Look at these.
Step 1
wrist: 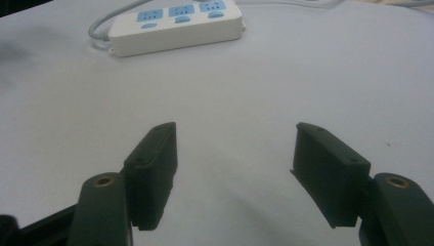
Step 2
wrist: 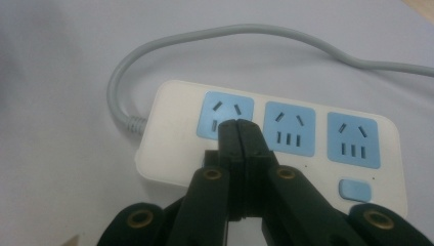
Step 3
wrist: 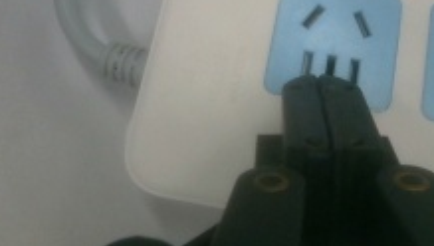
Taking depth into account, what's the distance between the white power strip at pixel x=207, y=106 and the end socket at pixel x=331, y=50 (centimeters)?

It's about 3.7 cm.

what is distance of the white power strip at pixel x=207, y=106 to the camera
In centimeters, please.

The camera is 11.8 cm from the white power strip at pixel x=207, y=106.

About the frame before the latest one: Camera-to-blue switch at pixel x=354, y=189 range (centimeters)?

Approximately 13.3 cm.

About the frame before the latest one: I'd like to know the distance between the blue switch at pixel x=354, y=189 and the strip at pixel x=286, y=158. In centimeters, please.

Roughly 4.3 cm.

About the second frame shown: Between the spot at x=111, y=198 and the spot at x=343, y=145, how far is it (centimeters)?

Somewhere around 16.2 cm.

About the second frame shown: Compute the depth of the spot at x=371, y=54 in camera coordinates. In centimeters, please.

21.1 cm or so.

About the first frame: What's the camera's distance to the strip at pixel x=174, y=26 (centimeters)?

Close to 26.9 cm.

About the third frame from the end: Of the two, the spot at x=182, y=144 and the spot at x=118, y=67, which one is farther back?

The spot at x=118, y=67 is further away.

